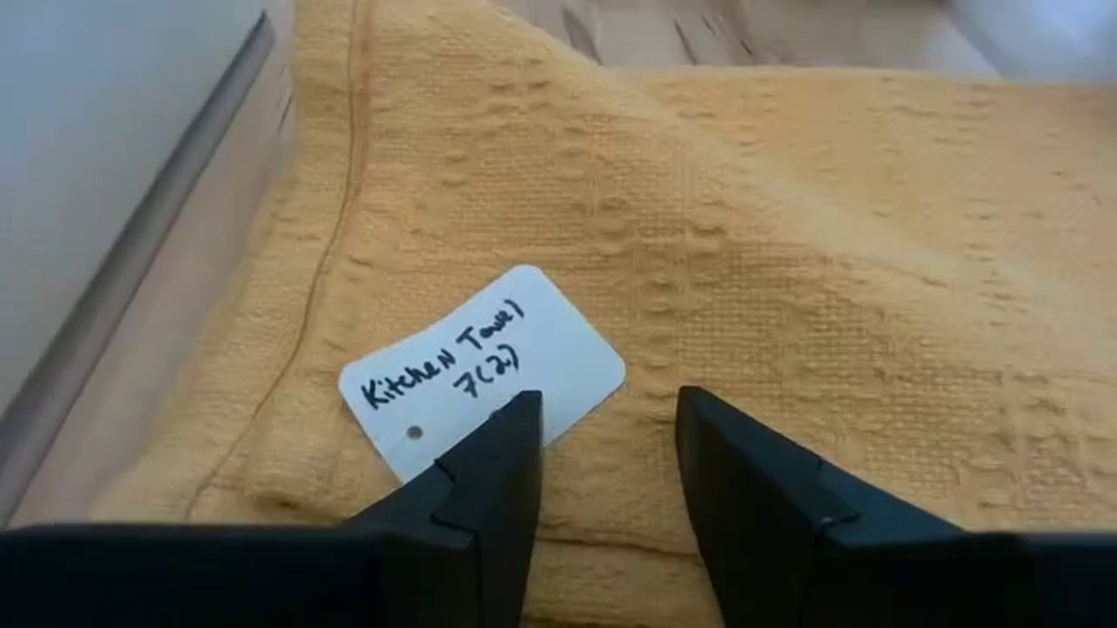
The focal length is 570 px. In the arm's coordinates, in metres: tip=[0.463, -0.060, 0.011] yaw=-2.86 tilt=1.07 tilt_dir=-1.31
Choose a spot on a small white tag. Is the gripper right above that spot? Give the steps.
Small white tag: at (484, 370)
Spot straight below the gripper: (614, 419)
Error right in the picture ≈ -0.026 m
Error up in the picture ≈ 0.011 m
Picture right, in the arm's axes = (cos(yaw), sin(yaw)) = (cos(-2.86), sin(-2.86)) = (-0.961, -0.278)
Picture up, in the arm's axes = (-sin(yaw), cos(yaw)) = (0.278, -0.961)
Move = error right · picture right + error up · picture up = -0.026 · (-0.961, -0.278) + 0.011 · (0.278, -0.961) = (0.028, -0.003) m
Goal = tip + move = (0.463, -0.060) + (0.028, -0.003) = (0.491, -0.063) m
Length of the move = √(0.028² + (-0.003)²) = 0.028 m
Lined up (within 0.02 m)? 0.028 ≥ 0.02, so no
